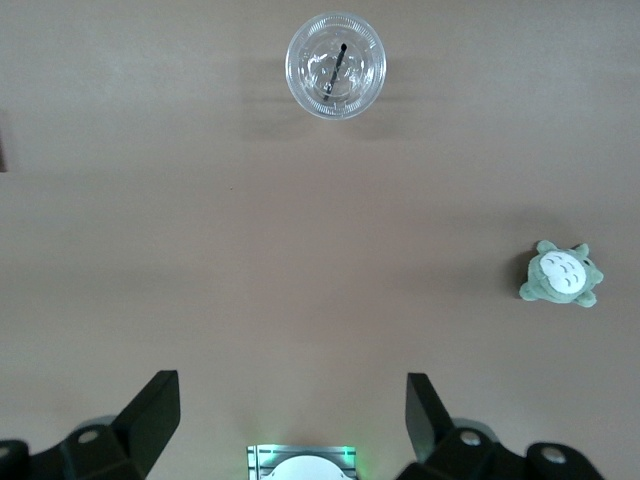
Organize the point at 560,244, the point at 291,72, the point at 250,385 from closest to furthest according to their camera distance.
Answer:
the point at 291,72, the point at 560,244, the point at 250,385

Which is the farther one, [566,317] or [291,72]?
[566,317]

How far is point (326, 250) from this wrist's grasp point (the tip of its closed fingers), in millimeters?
421

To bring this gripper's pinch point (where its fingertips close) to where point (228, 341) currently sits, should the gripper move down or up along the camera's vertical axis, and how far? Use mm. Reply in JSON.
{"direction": "down", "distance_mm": 103}

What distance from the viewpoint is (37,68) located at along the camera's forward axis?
514mm

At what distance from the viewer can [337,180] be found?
552 mm

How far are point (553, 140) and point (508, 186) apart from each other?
84mm

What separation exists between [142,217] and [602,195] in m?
0.671

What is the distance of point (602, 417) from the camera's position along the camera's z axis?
66.1cm

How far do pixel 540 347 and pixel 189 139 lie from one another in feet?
2.072

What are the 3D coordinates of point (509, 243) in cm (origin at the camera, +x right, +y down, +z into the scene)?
(27.9, 0.3, 57.6)

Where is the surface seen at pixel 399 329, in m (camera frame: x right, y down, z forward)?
(0.123, 0.141, 0.618)

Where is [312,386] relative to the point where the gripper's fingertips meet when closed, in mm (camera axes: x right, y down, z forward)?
(-6, 185, 487)

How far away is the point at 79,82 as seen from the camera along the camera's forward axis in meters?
0.518

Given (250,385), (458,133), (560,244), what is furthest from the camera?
(250,385)

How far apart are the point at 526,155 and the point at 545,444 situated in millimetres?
522

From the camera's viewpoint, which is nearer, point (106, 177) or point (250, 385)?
point (106, 177)

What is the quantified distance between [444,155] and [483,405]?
1.416 ft

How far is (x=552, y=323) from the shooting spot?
2.010 ft

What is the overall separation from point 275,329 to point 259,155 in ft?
0.896

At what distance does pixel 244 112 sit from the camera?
1.728 feet

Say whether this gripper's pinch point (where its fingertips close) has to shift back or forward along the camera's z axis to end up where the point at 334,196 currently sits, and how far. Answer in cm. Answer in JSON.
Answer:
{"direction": "forward", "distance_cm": 39.5}

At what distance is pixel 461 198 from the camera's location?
0.557 m

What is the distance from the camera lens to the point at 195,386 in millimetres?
654

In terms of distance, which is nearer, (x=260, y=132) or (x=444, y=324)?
(x=260, y=132)

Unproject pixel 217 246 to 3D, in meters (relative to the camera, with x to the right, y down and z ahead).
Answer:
(-0.158, 0.007, 0.582)

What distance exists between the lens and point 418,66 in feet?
1.667
